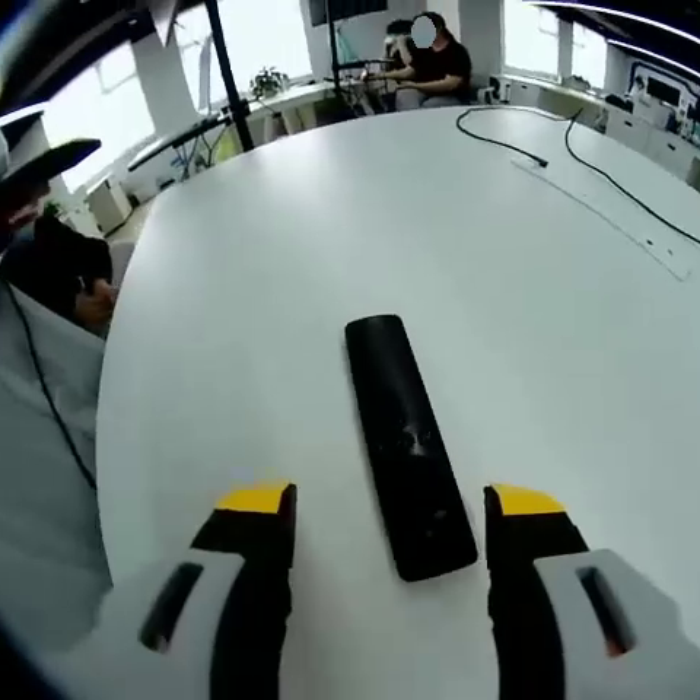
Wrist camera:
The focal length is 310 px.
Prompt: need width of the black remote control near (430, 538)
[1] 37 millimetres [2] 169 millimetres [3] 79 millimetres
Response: 1

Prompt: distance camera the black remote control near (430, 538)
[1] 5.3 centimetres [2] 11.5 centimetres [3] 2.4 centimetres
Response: 2

